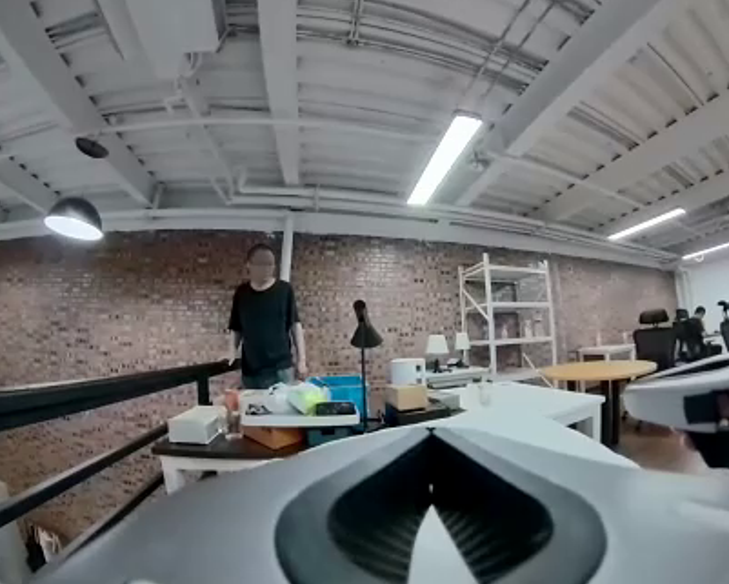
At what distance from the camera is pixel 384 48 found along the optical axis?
1536 mm

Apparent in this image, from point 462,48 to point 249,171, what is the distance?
251.9cm

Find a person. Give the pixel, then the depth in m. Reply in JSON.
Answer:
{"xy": [266, 317], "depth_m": 1.902}

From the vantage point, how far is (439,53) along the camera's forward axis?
5.002 feet

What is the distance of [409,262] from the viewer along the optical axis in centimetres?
341.4

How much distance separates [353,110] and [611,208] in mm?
4103

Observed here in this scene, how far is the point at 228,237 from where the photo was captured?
321.6 cm

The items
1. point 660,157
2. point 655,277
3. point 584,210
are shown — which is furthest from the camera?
point 655,277

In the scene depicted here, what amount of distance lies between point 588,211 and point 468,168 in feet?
8.107

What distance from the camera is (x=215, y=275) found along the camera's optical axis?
3114 mm

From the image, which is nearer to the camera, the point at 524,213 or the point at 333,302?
the point at 333,302

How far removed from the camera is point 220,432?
95.1 cm

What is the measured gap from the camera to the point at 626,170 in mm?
2046

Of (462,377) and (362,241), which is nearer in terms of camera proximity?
(462,377)

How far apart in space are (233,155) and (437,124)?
209.6cm

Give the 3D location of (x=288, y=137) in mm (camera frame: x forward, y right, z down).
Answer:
(2176, -680, -1289)

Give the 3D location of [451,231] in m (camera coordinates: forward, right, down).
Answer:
(3.540, 1.161, -0.825)

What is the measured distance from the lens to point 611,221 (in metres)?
3.563
